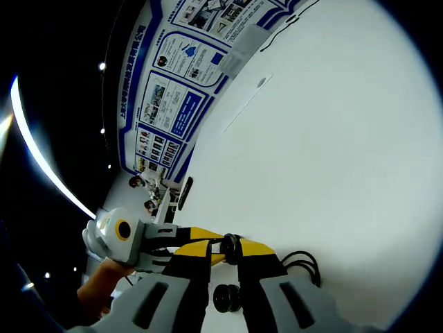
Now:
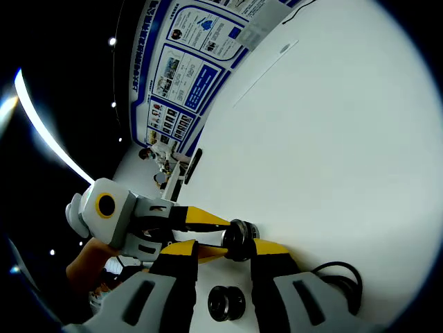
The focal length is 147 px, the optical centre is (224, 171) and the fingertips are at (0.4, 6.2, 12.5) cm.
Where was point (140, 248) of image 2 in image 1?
[154, 262]
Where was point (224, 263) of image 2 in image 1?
[223, 266]
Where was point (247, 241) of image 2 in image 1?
[237, 248]
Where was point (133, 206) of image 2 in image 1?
[143, 230]
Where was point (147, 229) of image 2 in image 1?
[157, 248]
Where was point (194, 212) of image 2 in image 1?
[196, 231]
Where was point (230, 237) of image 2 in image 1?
[225, 246]
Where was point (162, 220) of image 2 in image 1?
[170, 239]
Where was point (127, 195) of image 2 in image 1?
[137, 221]
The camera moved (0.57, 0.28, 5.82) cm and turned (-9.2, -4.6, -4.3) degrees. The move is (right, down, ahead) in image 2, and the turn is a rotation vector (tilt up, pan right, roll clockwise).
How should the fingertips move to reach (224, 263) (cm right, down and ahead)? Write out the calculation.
Same point in image 1: (223, 266)
Lens distortion: too large to triangulate
Depth by eye ≈ 15.3 cm
Right of the camera ≈ 0.0 cm
Down from the camera ≈ 11.0 cm
From the fingertips = (right, down, depth) - fingertips = (0.0, 11.0, 15.3) - (0.4, 6.2, 12.5) = (-0.4, 4.8, 2.8) cm
If I closed now, would that point be between the fingertips? no
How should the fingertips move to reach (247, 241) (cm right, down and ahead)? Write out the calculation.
Same point in image 1: (237, 248)
Lens distortion: too large to triangulate
Depth by eye ≈ 12.0 cm
Right of the camera ≈ 2.1 cm
Down from the camera ≈ 6.2 cm
From the fingertips = (right, down, depth) - fingertips = (2.1, 6.2, 12.0) - (0.4, 6.2, 12.5) = (1.7, 0.0, -0.5) cm
If I closed now, would that point be between the fingertips? yes
